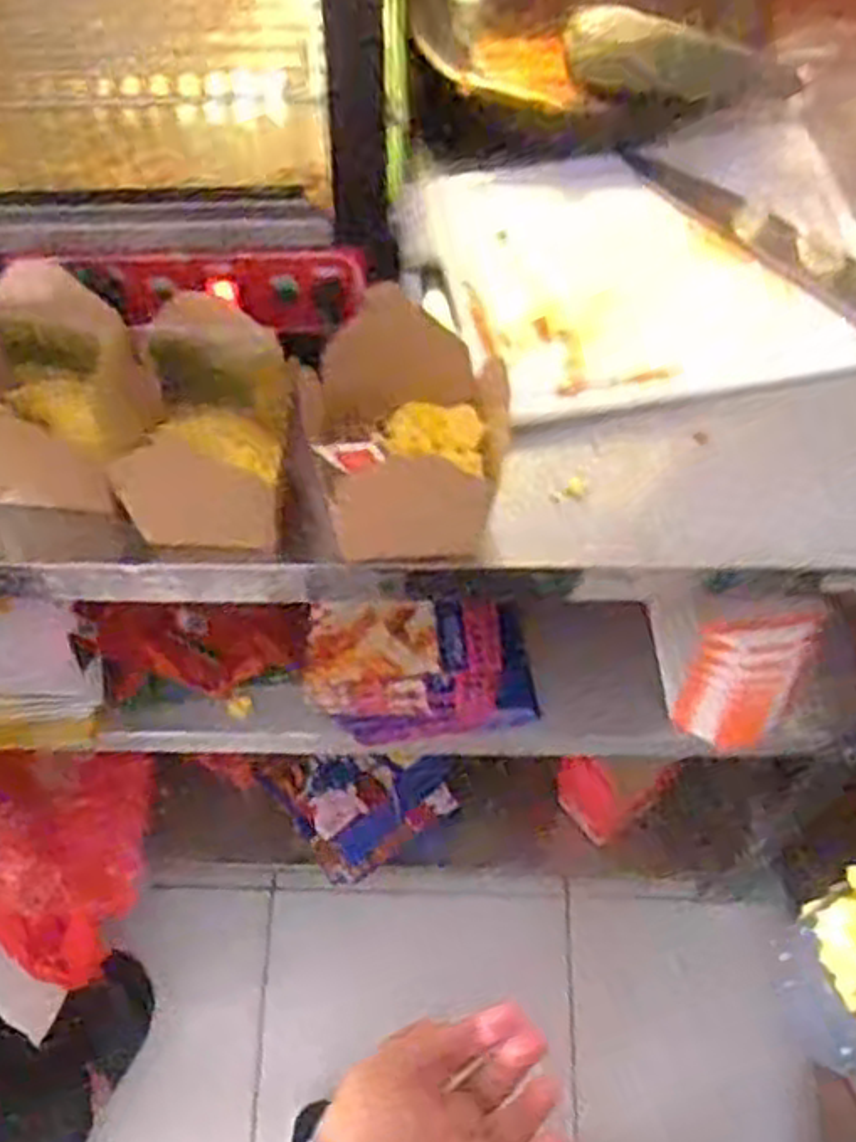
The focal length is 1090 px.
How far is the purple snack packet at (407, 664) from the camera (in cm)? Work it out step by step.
Endpoints: (303, 681), (527, 655)
Physical span: about 19.9 cm
Apparent span = sqrt((527 - 303)^2 + (681 - 655)^2) = 226 px
Depth = focal length * physical span / apparent span = 1090 * 19.9 / 226 = 96.0 cm
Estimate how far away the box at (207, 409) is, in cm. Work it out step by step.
Endpoints: (201, 293), (201, 554)
Physical span: about 17.0 cm
Apparent span = 554 - 293 = 261 px
Depth = focal length * physical span / apparent span = 1090 * 17.0 / 261 = 71.0 cm
